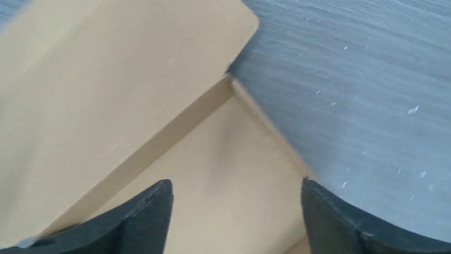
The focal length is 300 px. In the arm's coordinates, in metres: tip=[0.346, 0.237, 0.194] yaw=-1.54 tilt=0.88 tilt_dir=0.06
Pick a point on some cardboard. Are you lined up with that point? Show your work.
Cardboard: at (120, 105)
Spot straight below the gripper: (243, 164)
Gap right in the picture ≈ -0.128 m
Gap up in the picture ≈ 0.064 m
Picture right, in the arm's axes = (cos(yaw), sin(yaw)) = (cos(-1.54), sin(-1.54)) = (0.031, -1.000)
Picture up, in the arm's axes = (-sin(yaw), cos(yaw)) = (1.000, 0.031)
Move = gap right * picture right + gap up * picture up = -0.128 * (0.031, -1.000) + 0.064 * (1.000, 0.031) = (0.060, 0.130) m
New position = tip + move = (0.346, 0.237) + (0.060, 0.130) = (0.406, 0.367) m
Length of the move = sqrt(0.060^2 + 0.130^2) = 0.143 m
Lined up (within 0.02 m)? 0.143 >= 0.02, so no
